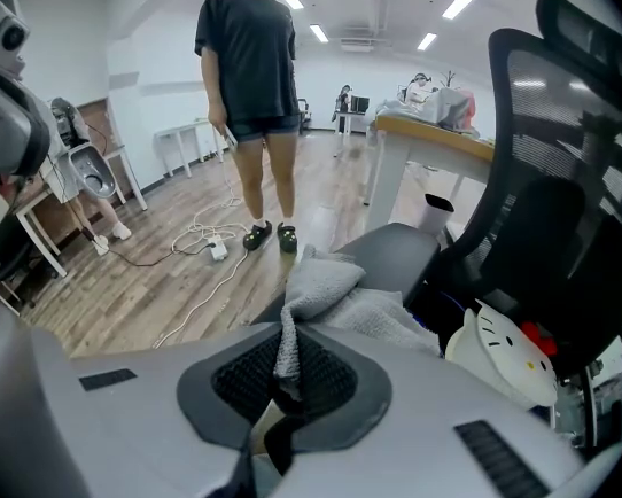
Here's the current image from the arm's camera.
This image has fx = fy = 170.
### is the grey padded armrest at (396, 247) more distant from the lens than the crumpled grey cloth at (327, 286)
yep

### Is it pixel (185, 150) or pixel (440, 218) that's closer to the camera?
pixel (440, 218)

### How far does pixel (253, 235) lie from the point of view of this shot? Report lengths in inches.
41.3

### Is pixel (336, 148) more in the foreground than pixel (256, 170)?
nope

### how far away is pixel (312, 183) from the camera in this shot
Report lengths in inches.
73.9

